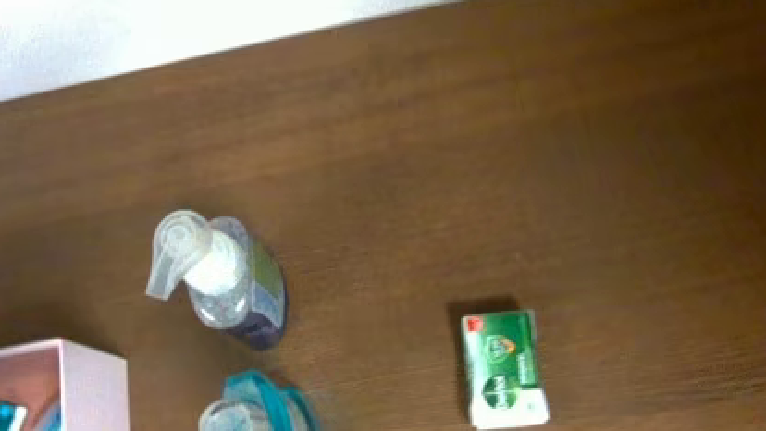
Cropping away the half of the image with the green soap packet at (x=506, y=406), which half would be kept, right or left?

Left.

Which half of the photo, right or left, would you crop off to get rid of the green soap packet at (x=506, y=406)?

Right.

